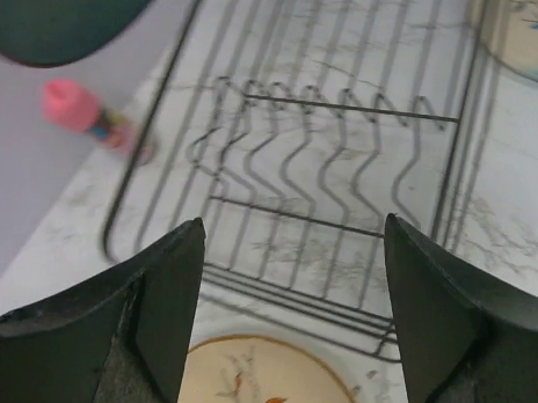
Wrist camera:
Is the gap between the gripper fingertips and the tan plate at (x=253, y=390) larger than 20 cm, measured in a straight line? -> Yes.
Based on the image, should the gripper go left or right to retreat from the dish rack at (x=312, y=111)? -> Left.
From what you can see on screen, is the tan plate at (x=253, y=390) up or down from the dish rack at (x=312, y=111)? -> Down.
